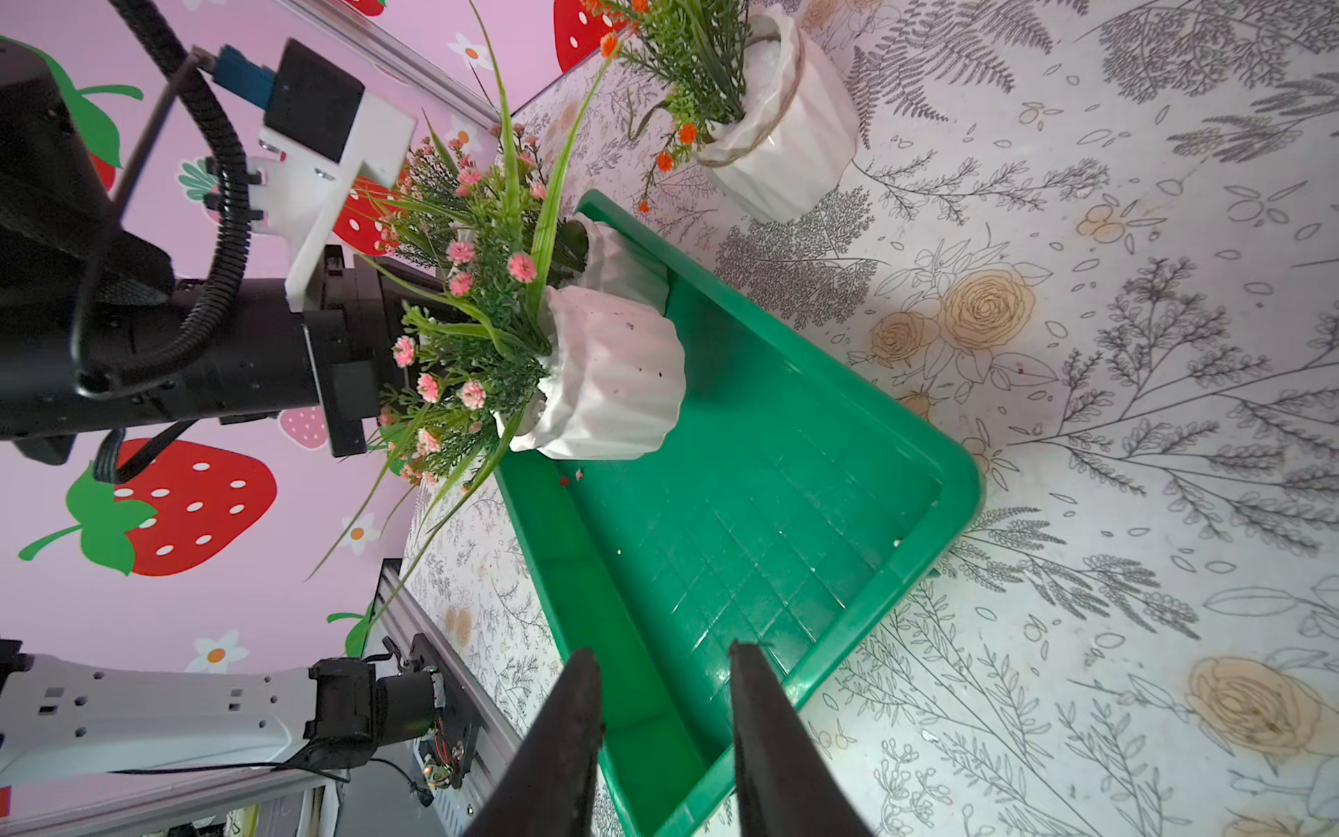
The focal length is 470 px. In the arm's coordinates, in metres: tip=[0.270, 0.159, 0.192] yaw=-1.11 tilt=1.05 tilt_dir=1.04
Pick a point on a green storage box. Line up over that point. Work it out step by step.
Green storage box: pixel (764, 533)
Where the gripper would land: (934, 631)
Offset right in the picture ≈ -0.086 m
Offset up in the picture ≈ 0.048 m
Picture right, in the arm's axes = (cos(yaw), sin(yaw)) = (cos(-1.11), sin(-1.11)) = (0.445, -0.896)
Picture up, in the arm's axes = (-sin(yaw), cos(yaw)) = (0.896, 0.445)
Move = offset right · picture right + offset up · picture up = -0.086 · (0.445, -0.896) + 0.048 · (0.896, 0.445) = (0.005, 0.098) m
Goal = tip + move = (0.270, 0.159) + (0.005, 0.098) = (0.275, 0.257) m
Distance to move = √(0.005² + 0.098²) = 0.098 m
Already lined up (within 0.02 m)? 0.098 ≥ 0.02, so no
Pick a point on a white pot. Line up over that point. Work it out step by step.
White pot: pixel (778, 161)
Where the gripper would land: (934, 631)
Offset right in the picture ≈ -0.026 m
Offset up in the picture ≈ 0.238 m
Picture right, in the arm's axes = (cos(yaw), sin(yaw)) = (cos(-1.11), sin(-1.11)) = (0.445, -0.896)
Picture up, in the arm's axes = (-sin(yaw), cos(yaw)) = (0.896, 0.445)
Move = offset right · picture right + offset up · picture up = -0.026 · (0.445, -0.896) + 0.238 · (0.896, 0.445) = (0.202, 0.129) m
Goal = tip + move = (0.270, 0.159) + (0.202, 0.129) = (0.472, 0.288) m
Distance to move = √(0.202² + 0.129²) = 0.240 m
Already lined up (within 0.02 m)? 0.240 ≥ 0.02, so no
